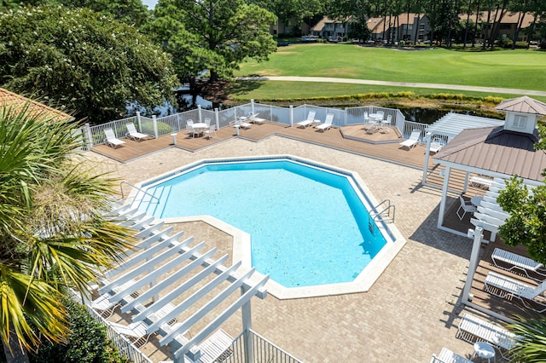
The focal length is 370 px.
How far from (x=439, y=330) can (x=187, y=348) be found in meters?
5.75

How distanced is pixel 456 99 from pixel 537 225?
98.7 feet

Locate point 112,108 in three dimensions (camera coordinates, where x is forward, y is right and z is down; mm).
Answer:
(23547, -10173, -4614)

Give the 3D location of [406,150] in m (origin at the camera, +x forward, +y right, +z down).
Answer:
(19.05, 6.83, -1.59)

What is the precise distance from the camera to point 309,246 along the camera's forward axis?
12531mm

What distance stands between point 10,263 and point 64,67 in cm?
1891

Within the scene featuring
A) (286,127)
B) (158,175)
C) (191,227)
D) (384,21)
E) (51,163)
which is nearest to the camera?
(51,163)

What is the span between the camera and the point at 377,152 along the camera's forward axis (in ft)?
62.1

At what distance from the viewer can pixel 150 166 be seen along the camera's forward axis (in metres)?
17.9

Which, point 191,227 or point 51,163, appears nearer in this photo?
point 51,163

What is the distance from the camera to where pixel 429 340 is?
806cm

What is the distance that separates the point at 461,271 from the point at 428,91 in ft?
93.5

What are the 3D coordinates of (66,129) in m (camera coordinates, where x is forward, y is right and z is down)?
(6.04, -3.35, -0.85)

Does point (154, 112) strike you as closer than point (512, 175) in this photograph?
No

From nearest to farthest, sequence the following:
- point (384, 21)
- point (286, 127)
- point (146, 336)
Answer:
point (146, 336) < point (286, 127) < point (384, 21)

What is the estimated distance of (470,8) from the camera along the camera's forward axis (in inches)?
2509

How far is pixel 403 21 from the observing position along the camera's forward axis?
77375 mm

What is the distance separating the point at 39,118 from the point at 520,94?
36.1m

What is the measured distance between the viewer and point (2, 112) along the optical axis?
17.7 ft

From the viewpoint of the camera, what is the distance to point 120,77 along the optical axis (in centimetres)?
2291

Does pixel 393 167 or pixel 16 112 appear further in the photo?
pixel 393 167

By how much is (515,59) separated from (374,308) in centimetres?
4981

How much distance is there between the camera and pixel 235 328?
847 cm
